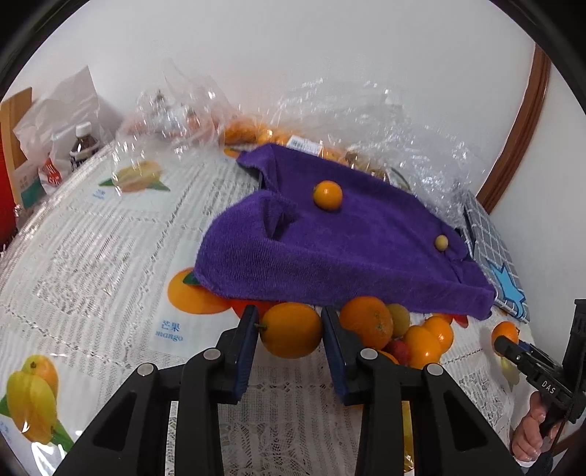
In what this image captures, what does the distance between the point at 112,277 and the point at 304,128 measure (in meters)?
0.368

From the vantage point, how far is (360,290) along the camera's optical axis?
16.2cm

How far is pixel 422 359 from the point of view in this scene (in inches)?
5.23

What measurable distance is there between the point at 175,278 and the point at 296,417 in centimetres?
11.8

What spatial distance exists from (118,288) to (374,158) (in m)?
0.421

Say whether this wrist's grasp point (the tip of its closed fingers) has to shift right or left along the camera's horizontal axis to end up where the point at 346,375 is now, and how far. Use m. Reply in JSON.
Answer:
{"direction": "right", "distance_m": 0.020}

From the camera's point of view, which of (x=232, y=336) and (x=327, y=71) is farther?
(x=327, y=71)

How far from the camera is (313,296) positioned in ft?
0.523

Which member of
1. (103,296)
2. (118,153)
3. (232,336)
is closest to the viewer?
(232,336)

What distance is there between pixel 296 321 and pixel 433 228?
0.343m

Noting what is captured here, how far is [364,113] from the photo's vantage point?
36.5cm

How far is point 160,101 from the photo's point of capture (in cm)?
21.8

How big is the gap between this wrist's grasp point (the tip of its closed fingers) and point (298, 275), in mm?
28

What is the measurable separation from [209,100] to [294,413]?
14.45 inches

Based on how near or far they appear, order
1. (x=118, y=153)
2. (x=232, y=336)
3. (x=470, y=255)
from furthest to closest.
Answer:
1. (x=470, y=255)
2. (x=118, y=153)
3. (x=232, y=336)

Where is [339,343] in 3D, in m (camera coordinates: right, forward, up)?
(0.020, 0.082, -0.035)

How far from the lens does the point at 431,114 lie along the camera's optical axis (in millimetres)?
391

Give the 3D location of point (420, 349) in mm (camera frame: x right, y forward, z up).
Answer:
(97, 136, -71)

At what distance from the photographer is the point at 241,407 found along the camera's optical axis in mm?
99

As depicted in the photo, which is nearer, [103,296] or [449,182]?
[103,296]

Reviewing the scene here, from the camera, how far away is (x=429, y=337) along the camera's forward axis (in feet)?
0.465

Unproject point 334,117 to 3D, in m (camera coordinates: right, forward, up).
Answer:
(0.086, 0.363, 0.257)

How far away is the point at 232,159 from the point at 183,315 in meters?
0.241

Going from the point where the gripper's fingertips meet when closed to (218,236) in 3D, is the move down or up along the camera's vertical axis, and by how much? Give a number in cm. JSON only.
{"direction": "up", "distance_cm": 4.7}

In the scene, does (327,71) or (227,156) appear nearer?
(227,156)

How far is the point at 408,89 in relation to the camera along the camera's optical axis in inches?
13.88

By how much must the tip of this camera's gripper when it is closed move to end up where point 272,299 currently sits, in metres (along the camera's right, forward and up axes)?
(-0.012, 0.024, 0.003)
